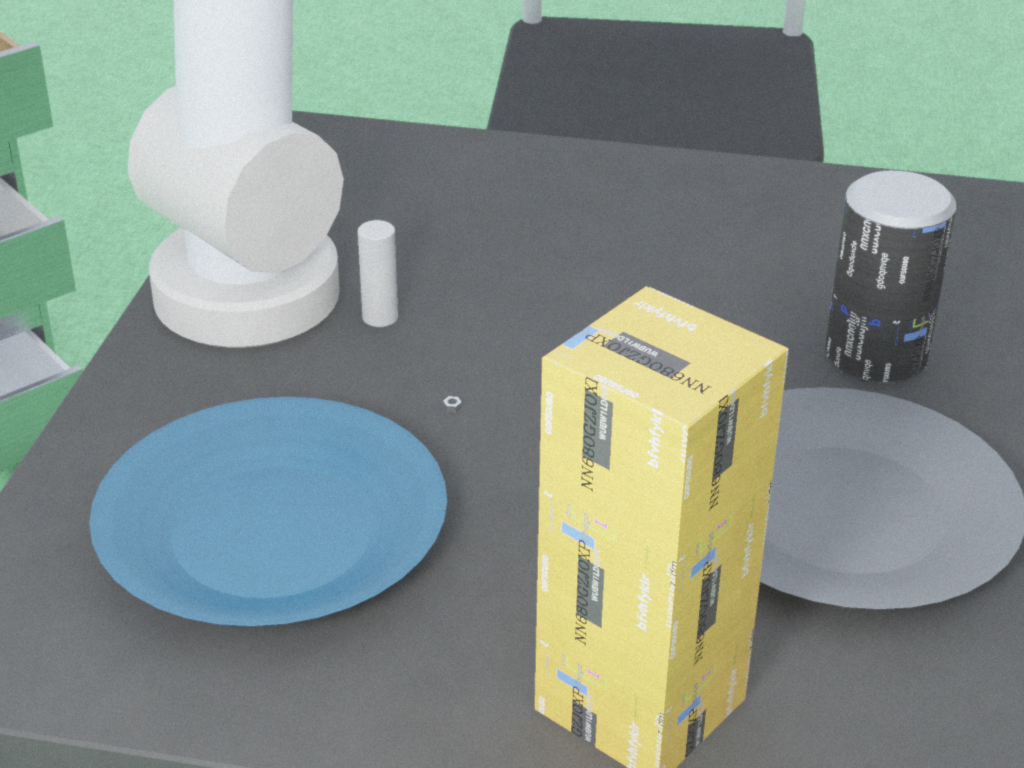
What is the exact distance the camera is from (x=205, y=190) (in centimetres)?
106.2

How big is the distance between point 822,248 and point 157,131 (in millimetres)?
471

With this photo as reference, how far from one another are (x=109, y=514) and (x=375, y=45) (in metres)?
2.68

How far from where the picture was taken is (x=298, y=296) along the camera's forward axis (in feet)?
3.66

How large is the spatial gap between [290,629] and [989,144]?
100.90 inches

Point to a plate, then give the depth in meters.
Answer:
(268, 511), 0.984 meters

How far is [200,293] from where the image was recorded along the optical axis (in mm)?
1112

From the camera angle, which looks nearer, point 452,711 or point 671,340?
point 671,340

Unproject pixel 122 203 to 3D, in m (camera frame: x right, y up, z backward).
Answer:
(-0.678, 0.314, -3.001)

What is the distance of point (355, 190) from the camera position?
50.84 inches

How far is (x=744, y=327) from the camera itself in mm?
1147

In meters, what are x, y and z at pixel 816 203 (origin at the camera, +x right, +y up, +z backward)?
(0.226, 0.134, -1.281)

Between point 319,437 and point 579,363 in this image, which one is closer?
point 579,363

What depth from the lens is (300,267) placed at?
44.80 inches

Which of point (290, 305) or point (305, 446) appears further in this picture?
point (290, 305)

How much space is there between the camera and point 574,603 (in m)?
0.81

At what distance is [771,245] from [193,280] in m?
0.41

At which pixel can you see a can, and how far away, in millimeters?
[889, 276], 1045 millimeters

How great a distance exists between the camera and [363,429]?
3.353 feet
